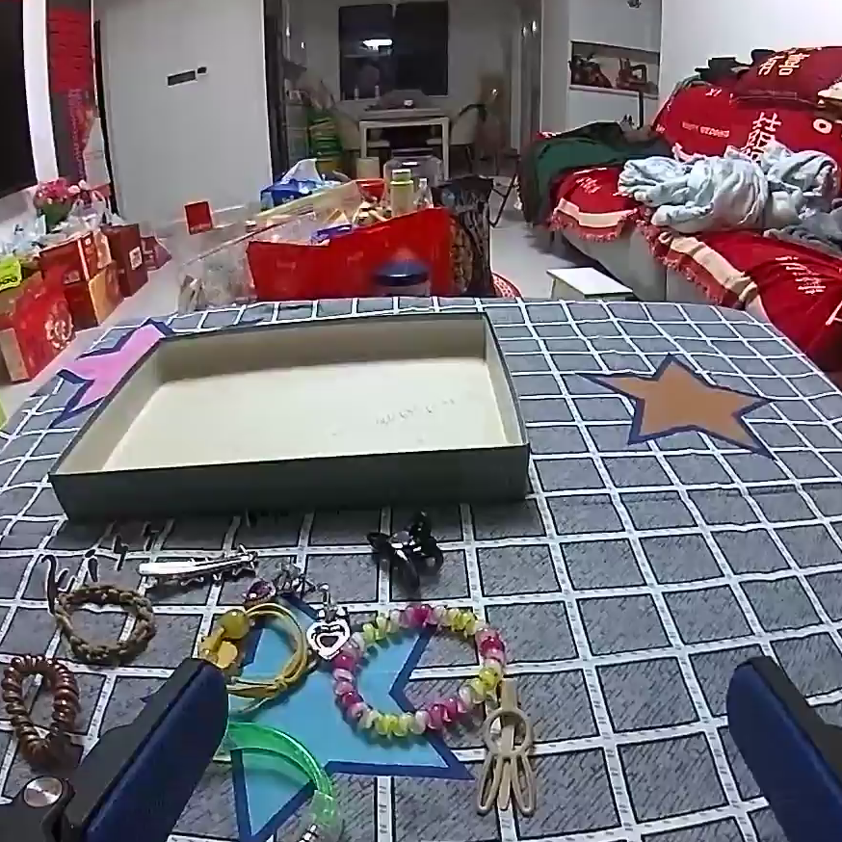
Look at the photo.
Picture-wise, does getting the bare tray @ (x=348, y=409) to the beige clip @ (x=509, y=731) require moving it down or up?
a: down
b: up
a
Does sliding the beige clip across to the red cushion @ (x=798, y=75) bring it closer to the camera or take it farther from the camera?
a: farther
b: closer
a
If the bare tray @ (x=348, y=409) stays put, does the jewelry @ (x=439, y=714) need a nudge closer to the camera or farther from the camera to meet it?
a: farther
b: closer
a
Direction check: does moving the red cushion @ (x=798, y=75) to the bare tray @ (x=348, y=409) mean going left or right in the image?
a: right
b: left
b
Looking at this image, is the red cushion @ (x=798, y=75) placed to the right or the left of the beige clip?
a: left
b: right
b
To get to the bare tray @ (x=348, y=409), what vertical direction in the photo does the jewelry need to move in?
a: up
b: down
a
